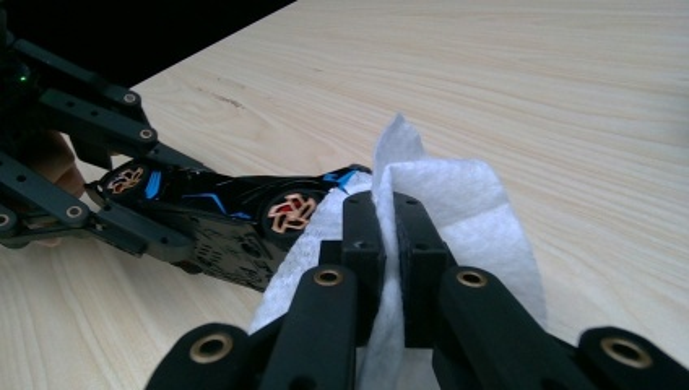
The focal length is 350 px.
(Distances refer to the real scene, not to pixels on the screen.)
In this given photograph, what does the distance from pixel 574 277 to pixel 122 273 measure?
23.7cm

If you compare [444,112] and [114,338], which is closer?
[114,338]

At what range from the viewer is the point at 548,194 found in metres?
0.181

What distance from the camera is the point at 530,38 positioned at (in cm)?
30.2

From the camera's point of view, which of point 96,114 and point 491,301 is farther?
point 96,114

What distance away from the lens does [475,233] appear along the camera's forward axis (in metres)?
0.120

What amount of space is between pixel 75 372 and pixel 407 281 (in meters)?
0.182

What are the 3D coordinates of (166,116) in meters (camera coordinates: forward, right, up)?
(0.357, -0.180, 0.080)

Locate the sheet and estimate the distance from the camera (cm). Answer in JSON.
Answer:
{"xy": [454, 220], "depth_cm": 12.9}

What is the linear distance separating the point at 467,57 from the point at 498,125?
0.105 metres

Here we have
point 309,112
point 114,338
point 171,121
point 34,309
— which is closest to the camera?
point 114,338

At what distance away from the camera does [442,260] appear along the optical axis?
0.240ft

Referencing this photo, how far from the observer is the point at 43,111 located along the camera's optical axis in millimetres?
161

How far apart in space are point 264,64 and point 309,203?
1.070 ft

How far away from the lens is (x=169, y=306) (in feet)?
0.605

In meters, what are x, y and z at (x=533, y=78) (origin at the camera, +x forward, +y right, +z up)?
(0.258, 0.139, 0.085)

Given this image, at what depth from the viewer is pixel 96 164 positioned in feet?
0.664

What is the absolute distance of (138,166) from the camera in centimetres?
16.8
